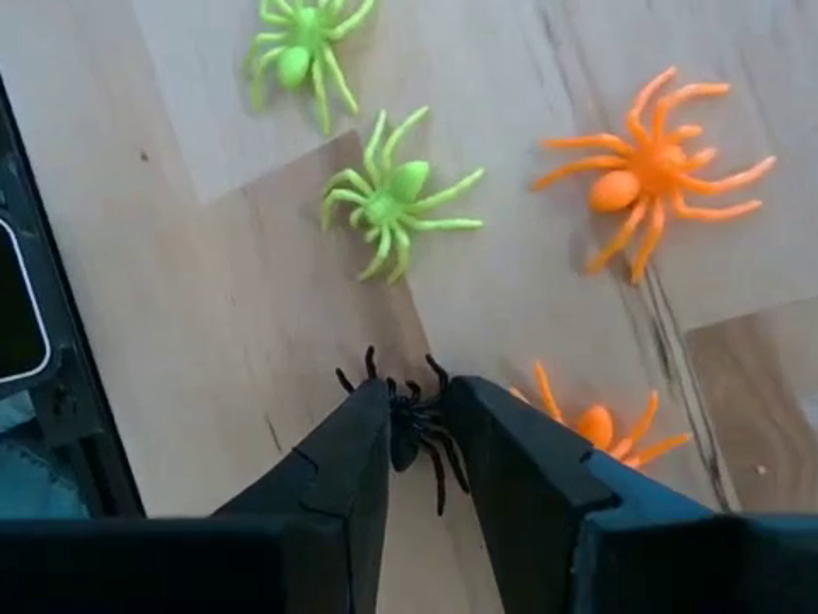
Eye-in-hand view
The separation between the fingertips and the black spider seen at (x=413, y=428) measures 0.007 meters.
